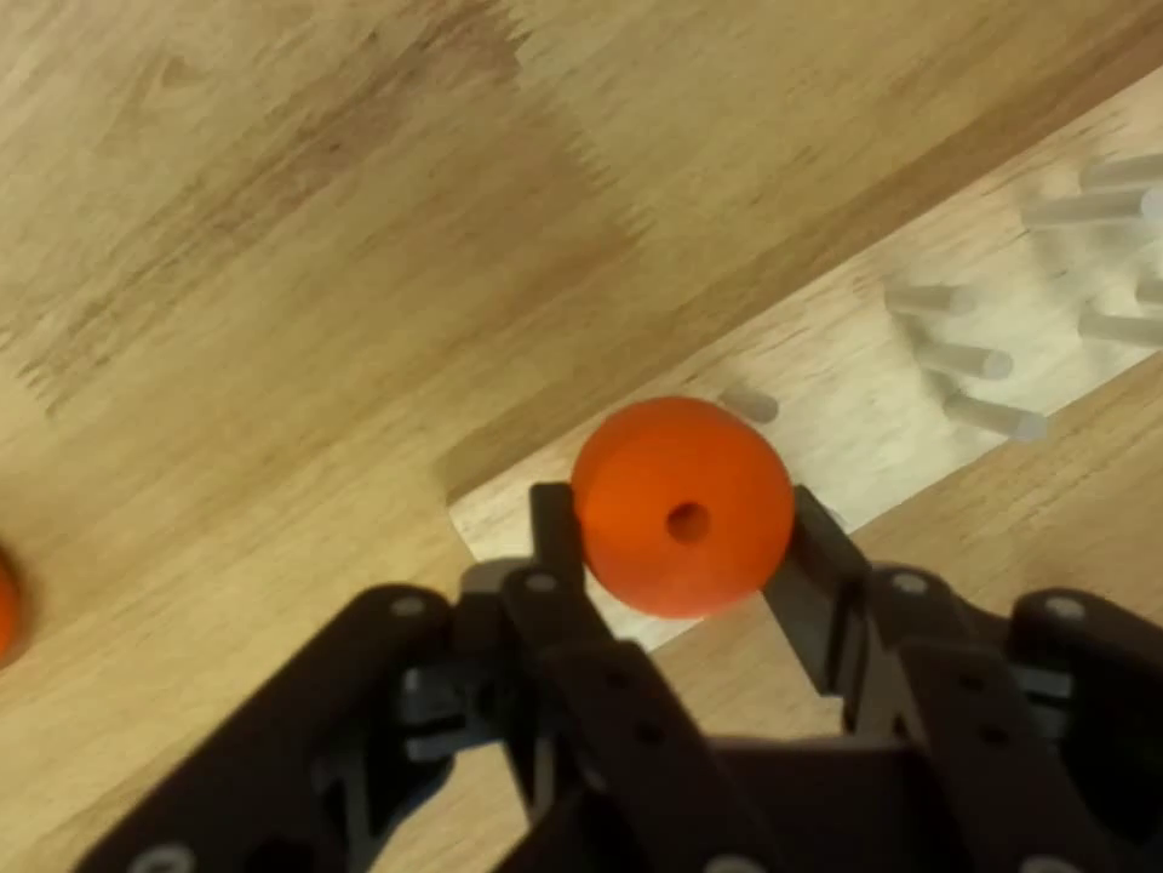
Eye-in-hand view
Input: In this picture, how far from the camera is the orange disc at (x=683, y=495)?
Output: 147 mm from the camera.
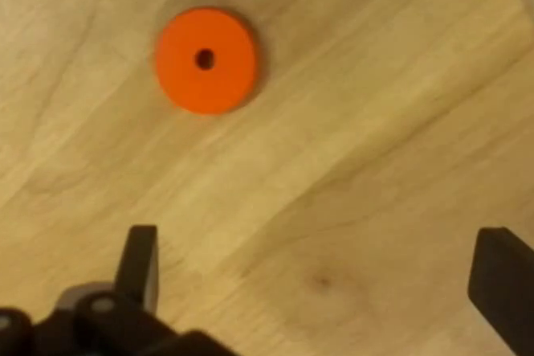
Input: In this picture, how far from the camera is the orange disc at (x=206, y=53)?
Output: 210 mm from the camera.
